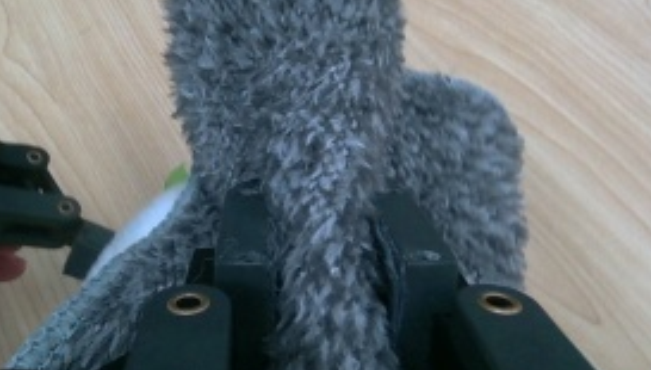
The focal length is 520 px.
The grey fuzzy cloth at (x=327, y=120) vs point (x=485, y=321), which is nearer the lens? point (x=485, y=321)
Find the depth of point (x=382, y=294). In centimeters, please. 8.2 centimeters
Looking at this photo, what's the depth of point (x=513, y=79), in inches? 11.6 inches
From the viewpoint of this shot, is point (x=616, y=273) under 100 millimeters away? no
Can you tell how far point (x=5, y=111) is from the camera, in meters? 0.283 meters
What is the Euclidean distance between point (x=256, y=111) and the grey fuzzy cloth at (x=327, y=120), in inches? 0.7 inches
